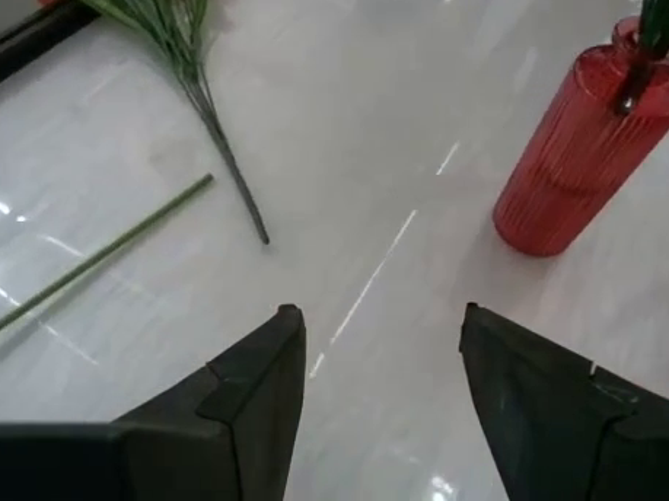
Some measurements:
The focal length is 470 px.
Prompt: How wide does the vase measure? Use cm. Digits only.
Response: 5.1

Prompt: Work out how far the vase is from the camera's viewpoint. Use cm. Digits only.
Response: 21.0

